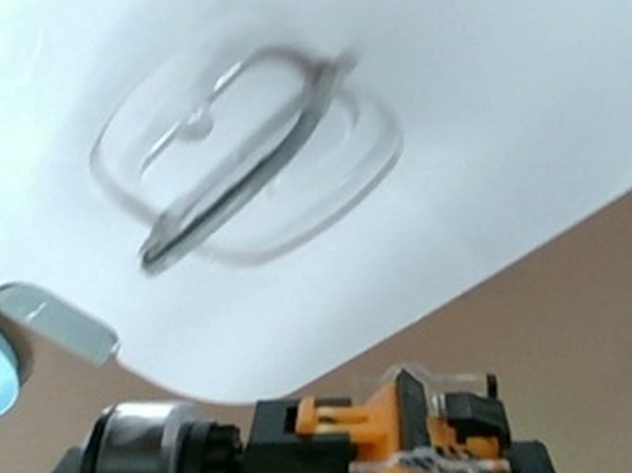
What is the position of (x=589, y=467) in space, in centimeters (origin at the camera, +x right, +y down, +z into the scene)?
(23.4, 19.6, 76.8)

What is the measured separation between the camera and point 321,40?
1.016 feet

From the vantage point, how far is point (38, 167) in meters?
0.376

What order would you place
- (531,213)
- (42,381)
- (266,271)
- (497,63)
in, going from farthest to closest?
1. (42,381)
2. (266,271)
3. (531,213)
4. (497,63)

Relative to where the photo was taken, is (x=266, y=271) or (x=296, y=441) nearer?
(x=296, y=441)

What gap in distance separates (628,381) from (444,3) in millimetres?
468

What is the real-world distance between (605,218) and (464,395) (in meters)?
0.440

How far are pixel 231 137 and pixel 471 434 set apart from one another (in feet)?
0.733

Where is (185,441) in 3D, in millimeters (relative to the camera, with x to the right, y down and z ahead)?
(-20, 32, 146)

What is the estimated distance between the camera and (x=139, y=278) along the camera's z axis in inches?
16.41

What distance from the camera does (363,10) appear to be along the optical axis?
0.298m

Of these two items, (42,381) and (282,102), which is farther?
(42,381)

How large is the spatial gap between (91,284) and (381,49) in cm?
19.3

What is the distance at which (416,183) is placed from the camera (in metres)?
0.353

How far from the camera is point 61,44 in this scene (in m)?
0.327

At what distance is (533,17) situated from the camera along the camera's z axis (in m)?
0.290

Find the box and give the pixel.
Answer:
(289, 35)

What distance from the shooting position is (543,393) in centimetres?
69.9
